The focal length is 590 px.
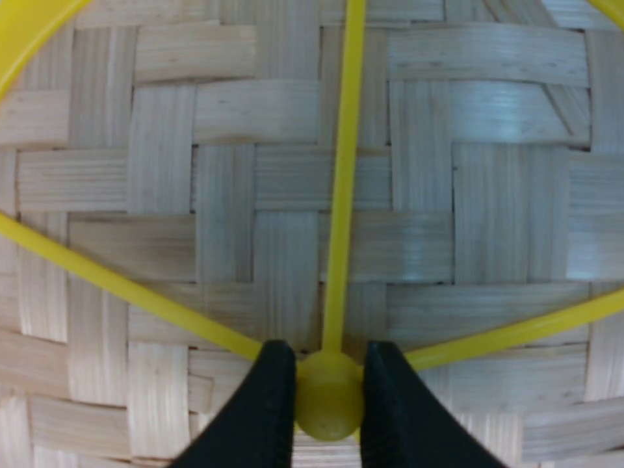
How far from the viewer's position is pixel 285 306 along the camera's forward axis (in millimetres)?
117

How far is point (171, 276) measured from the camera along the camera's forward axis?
117mm

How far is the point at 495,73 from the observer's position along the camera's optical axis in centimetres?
11.1

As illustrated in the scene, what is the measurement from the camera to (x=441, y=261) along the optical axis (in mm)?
115

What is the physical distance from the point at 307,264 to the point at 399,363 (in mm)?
27

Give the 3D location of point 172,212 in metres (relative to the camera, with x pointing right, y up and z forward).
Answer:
(-0.027, 0.004, 0.115)

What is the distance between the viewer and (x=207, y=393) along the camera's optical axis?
12.0 cm

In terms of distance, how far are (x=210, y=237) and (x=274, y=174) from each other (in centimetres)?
1.8

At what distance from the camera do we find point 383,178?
0.12m

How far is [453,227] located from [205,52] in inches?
2.33

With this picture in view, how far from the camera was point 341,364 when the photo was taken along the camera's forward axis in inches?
4.32

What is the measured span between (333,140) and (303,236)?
0.02 m

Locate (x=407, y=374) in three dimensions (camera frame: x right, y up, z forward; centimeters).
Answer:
(1.6, -2.4, 10.0)

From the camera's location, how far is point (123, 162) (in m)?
0.12

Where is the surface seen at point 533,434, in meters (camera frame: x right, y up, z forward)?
(0.046, -0.041, 0.121)

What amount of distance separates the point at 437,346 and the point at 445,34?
2.38 inches

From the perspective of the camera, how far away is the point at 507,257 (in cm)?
11.5
